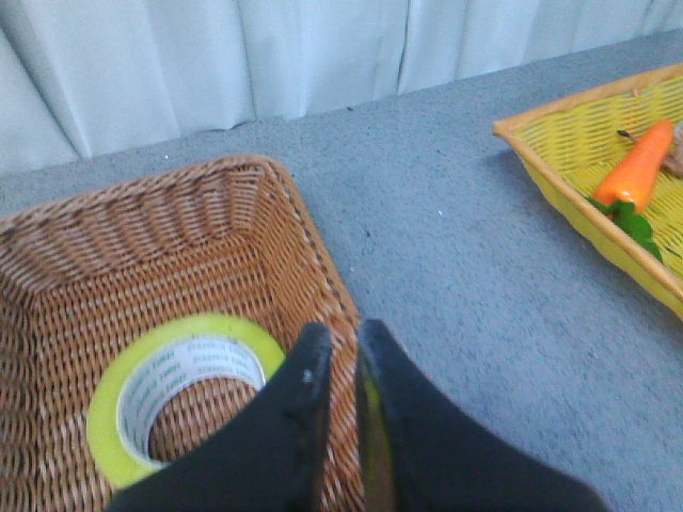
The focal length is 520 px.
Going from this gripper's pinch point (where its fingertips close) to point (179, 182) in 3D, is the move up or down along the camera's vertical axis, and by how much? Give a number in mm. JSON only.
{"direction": "up", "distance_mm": 73}

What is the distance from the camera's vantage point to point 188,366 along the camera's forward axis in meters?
0.328

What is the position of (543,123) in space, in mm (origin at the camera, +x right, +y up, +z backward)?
(176, 97, -462)

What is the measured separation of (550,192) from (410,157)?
0.487 ft

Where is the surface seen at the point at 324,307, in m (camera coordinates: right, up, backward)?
(-0.011, -0.047, -0.337)

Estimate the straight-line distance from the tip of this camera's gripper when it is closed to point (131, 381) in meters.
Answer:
0.228

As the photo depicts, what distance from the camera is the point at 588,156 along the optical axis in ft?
1.611

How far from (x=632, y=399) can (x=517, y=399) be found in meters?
0.076

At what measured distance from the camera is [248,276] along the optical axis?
1.344 ft

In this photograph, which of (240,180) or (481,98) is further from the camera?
(481,98)

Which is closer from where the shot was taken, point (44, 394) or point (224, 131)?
point (44, 394)

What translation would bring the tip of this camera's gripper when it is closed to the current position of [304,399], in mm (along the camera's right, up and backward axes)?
(-5, 9, 39)

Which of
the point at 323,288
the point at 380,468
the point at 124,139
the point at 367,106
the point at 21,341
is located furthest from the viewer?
the point at 367,106

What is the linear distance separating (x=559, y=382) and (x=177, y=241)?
306 mm

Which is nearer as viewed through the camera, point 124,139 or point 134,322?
point 134,322

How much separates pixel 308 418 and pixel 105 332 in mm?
352

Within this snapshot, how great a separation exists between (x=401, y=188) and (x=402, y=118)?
10.9 centimetres

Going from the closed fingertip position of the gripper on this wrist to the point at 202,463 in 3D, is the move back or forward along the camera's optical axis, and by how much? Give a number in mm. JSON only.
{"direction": "back", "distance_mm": 56}

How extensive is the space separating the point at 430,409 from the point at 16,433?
1.115 feet

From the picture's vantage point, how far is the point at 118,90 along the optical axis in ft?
1.609

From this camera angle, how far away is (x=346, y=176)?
0.510m

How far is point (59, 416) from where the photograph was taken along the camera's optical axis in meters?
0.341

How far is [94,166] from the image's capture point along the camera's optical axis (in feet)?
1.704

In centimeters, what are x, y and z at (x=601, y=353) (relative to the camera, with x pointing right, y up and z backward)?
(18.5, -8.5, -38.0)

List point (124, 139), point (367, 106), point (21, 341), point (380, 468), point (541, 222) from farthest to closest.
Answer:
point (367, 106), point (124, 139), point (541, 222), point (21, 341), point (380, 468)

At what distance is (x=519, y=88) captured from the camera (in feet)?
1.991

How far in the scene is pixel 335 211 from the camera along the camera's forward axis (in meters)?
0.478
